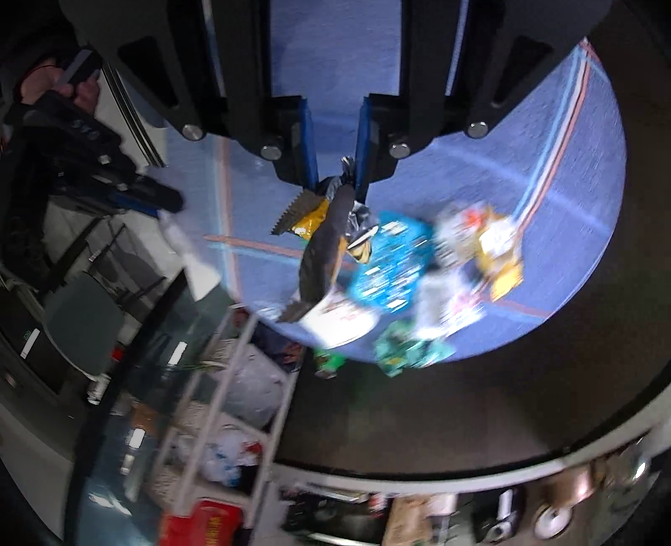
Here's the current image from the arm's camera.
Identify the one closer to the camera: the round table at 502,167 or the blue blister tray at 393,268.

Looks like the round table.

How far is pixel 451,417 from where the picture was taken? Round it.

It's 81 cm away.

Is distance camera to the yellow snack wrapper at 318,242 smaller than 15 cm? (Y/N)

Y

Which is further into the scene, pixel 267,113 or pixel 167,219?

Pixel 167,219.

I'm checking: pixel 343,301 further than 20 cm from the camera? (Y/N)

Y

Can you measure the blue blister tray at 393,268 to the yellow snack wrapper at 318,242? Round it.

19 cm

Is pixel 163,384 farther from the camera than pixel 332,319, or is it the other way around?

Pixel 163,384 is deeper.

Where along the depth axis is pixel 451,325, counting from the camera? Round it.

About 25 cm from the camera.

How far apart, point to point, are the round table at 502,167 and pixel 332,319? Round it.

About 25 cm, straight-line.

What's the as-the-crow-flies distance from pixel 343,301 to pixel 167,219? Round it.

Straight line: 21 cm.

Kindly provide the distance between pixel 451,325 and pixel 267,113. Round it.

Around 26 cm, point to point.

